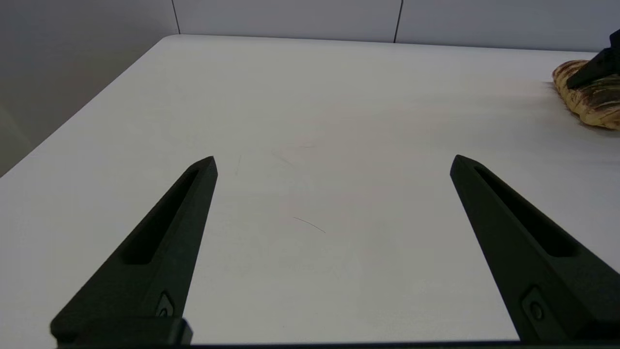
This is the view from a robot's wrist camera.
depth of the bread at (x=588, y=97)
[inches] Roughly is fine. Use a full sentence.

The z-distance from the camera to the bread at (x=588, y=97) is 15in.

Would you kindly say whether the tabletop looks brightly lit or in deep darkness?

Fairly brightly lit.

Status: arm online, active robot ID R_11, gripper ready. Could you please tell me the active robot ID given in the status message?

R_11

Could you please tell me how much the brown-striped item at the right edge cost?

Can't tell from the photo.

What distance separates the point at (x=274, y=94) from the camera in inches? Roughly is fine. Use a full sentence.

The point at (x=274, y=94) has a depth from the camera of 17in.

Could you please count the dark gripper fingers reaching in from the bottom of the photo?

There are two dark gripper fingers.

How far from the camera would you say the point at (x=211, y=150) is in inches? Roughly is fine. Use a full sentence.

From the viewpoint of this photo, the point at (x=211, y=150) is 13in away.

